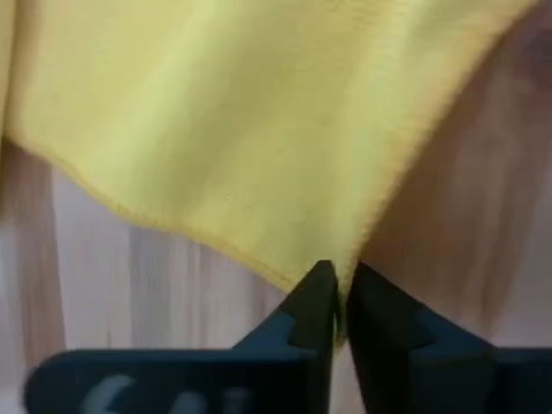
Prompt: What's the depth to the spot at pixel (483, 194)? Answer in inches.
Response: 3.6

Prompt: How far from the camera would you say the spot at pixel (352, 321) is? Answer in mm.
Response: 87

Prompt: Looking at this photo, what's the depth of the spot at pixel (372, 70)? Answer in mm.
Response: 94

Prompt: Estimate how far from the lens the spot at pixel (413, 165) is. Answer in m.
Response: 0.096

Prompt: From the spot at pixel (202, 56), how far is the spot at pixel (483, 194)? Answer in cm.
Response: 8.7

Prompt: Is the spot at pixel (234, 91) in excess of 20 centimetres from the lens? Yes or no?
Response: No.

